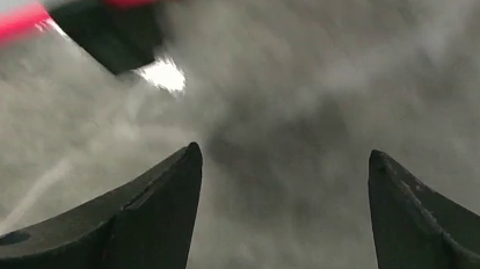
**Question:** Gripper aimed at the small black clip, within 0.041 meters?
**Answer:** no

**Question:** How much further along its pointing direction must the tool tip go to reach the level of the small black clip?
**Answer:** About 0.008 meters, forward only.

